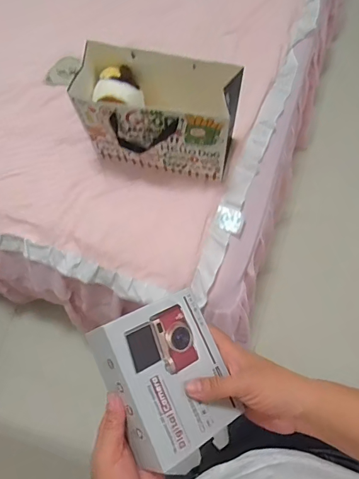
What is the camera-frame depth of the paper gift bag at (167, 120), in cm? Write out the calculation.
Edge pixels: (67, 90), (235, 121)
True size parallel to the image plane ≈ 35.1 cm
Size in the image = sqrt((235 - 67)^2 + (121 - 90)^2) = 171 px
Focal length ≈ 400 px
Distance from the camera = focal length * true size / size in the image = 400 * 35.1 / 171 = 82.1 cm
